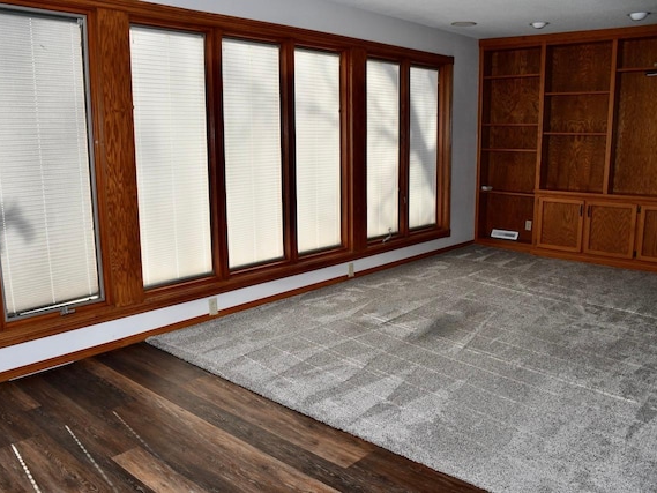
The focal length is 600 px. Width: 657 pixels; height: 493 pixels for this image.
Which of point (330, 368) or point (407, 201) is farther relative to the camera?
point (407, 201)

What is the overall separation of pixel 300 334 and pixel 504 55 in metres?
4.63

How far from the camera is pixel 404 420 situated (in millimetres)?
2950

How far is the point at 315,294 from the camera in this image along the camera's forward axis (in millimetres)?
5101

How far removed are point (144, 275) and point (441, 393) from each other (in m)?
2.12

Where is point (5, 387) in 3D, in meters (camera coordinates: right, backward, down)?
(-1.80, -3.34, 0.78)

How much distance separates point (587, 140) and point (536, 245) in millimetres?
1265

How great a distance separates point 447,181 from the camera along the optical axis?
6754mm

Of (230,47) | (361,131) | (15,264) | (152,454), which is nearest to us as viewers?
(152,454)

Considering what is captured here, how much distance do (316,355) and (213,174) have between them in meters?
1.53

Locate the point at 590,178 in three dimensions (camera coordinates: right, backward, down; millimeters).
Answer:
(2879, -6614, -748)

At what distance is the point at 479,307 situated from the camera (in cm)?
474

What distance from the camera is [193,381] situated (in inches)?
135

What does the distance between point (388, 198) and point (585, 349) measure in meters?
2.66

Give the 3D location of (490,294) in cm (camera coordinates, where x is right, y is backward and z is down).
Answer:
(137, -510, 41)

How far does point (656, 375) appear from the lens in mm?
3453

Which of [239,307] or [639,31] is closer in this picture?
[239,307]

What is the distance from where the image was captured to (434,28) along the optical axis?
6226 millimetres

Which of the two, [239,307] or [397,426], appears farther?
[239,307]

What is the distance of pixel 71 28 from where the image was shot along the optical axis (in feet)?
11.6

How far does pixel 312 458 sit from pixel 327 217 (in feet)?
9.83

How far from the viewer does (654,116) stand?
6.12 m

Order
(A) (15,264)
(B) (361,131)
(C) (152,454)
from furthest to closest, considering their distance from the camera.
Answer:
(B) (361,131), (A) (15,264), (C) (152,454)
